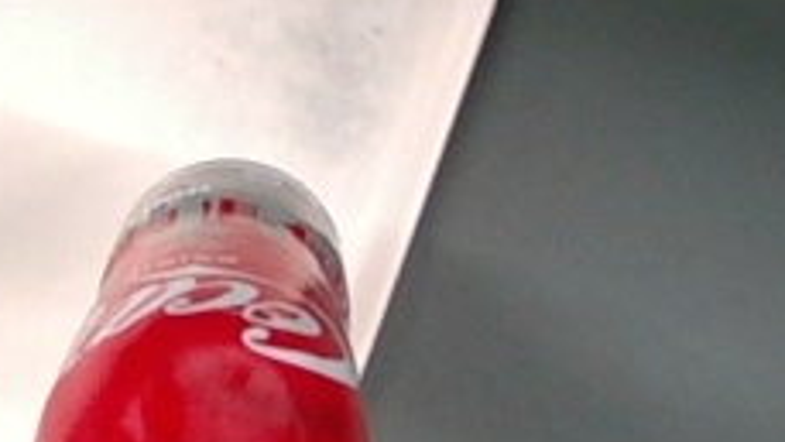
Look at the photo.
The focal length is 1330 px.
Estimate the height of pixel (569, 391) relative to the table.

Approximately 0mm.

